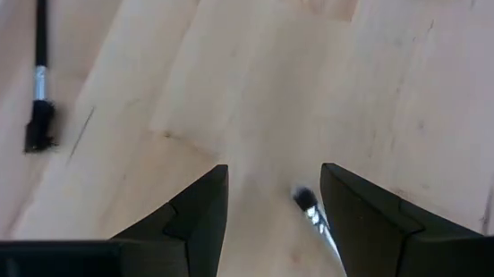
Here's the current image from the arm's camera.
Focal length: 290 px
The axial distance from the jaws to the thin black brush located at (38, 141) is 4.9 centimetres.
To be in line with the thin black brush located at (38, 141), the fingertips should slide 12.8 centimetres left.
